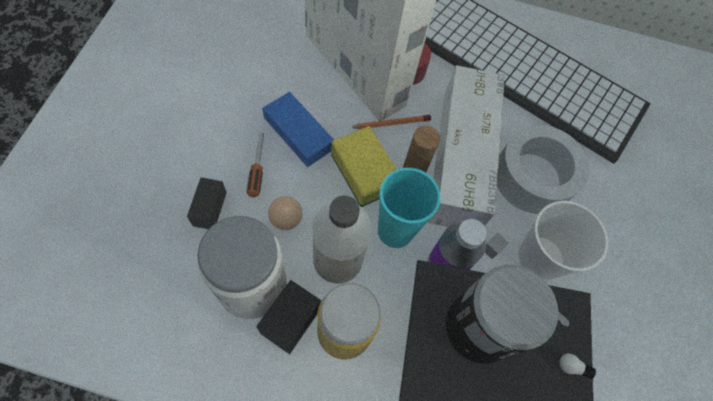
[request] Distance of the point at (208, 272) from the lens? [centimetres]
[reply] Estimated at 47.7 centimeters.
[request] Tell me if the bottle near (460, 245) is beyond 29 centimeters from the camera.
[reply] yes
[request] Can you tell how far the jar near (242, 266) is from the camera? [centimetres]
[reply] It's about 48.2 centimeters away.
[request] Range to the block near (289, 317)? [centimetres]
[reply] About 54.7 centimeters from the camera.
[request] Estimate how far from the lens the point at (99, 110) is. [centimetres]
[reply] Roughly 69.5 centimeters from the viewpoint.
